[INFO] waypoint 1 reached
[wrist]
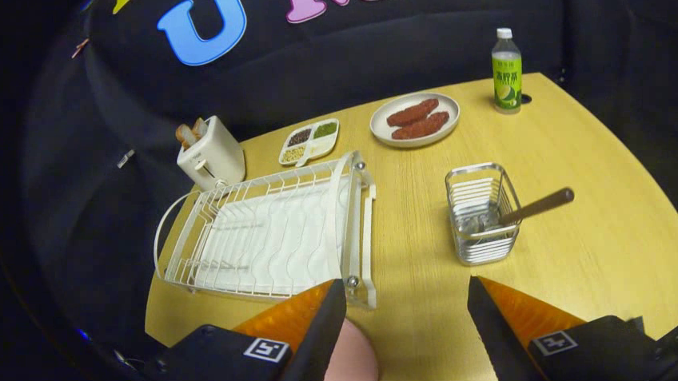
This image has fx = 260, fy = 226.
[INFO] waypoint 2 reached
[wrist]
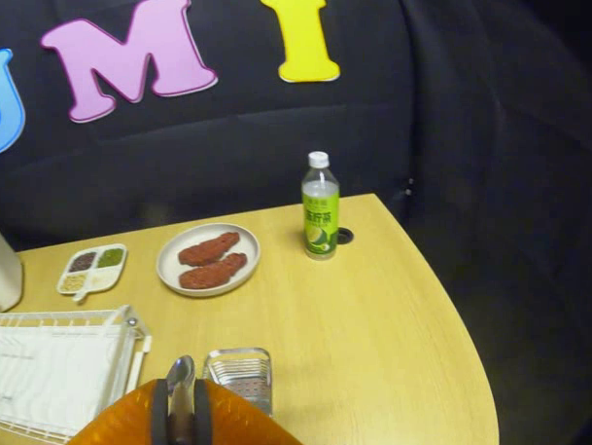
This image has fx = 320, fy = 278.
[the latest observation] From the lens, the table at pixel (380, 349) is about 40.8 cm away.
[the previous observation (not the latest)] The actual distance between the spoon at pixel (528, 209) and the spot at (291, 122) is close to 78.6 cm.
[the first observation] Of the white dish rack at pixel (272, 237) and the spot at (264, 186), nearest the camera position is the white dish rack at pixel (272, 237).
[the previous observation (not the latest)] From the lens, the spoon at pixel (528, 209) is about 16.8 cm away.
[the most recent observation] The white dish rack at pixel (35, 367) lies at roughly 33.8 cm from the camera.
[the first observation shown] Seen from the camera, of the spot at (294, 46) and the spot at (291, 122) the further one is the spot at (291, 122).
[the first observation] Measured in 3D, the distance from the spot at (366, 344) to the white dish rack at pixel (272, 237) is 27.1 cm.
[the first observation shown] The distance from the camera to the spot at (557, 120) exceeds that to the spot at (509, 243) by 13.7 cm.
